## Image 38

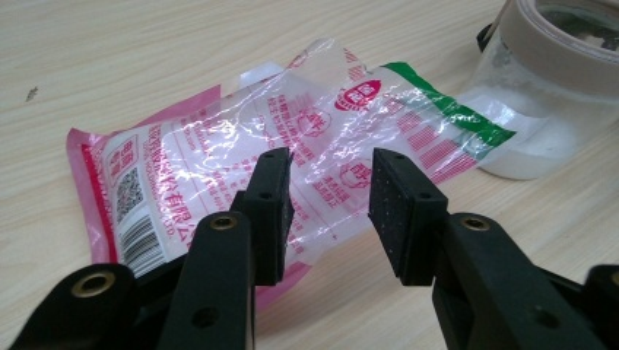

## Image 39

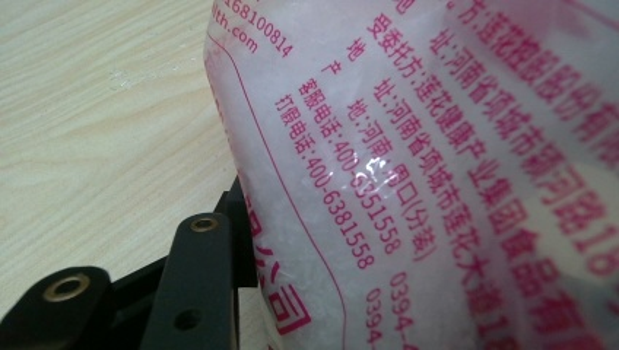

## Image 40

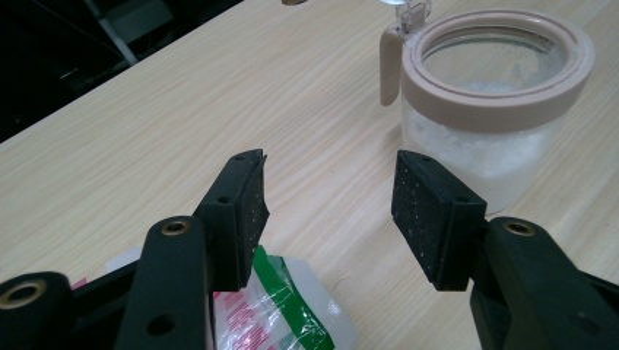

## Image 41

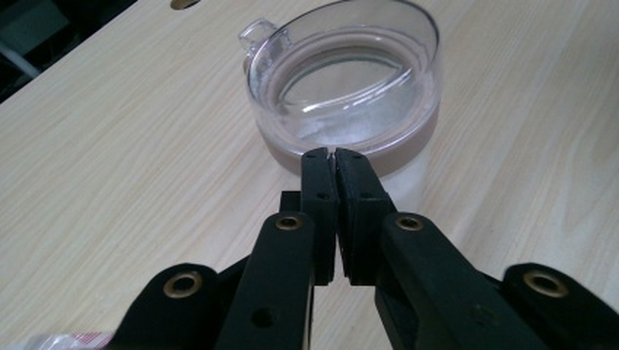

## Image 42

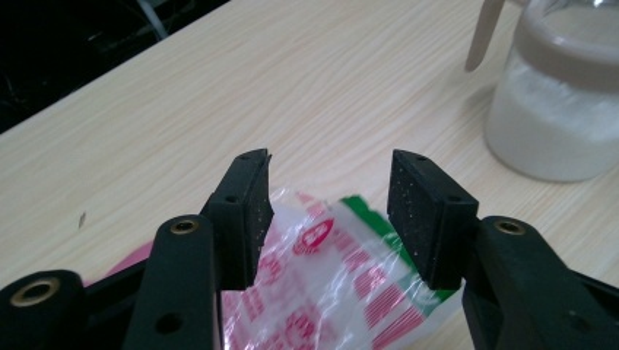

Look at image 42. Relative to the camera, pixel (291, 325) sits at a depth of 15cm.
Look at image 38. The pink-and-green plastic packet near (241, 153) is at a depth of 16cm.
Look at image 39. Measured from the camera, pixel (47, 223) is 12cm away.
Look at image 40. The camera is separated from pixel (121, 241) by 25cm.
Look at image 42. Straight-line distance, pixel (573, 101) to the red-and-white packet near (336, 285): 15cm.
